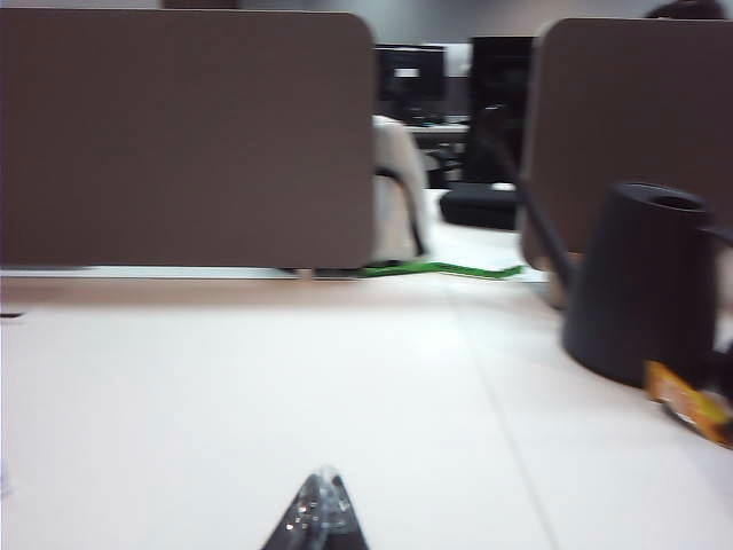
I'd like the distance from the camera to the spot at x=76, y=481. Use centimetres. Approximately 35.9 cm.
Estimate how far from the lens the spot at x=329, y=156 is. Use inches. Approximately 26.6 in.
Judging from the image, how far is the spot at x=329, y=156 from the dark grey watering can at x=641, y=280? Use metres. Approximately 0.396 m.
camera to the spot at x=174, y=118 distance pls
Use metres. Approximately 0.653 m.
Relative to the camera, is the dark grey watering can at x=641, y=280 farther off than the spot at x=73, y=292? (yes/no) No.
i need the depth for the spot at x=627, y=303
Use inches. Approximately 18.9 in.
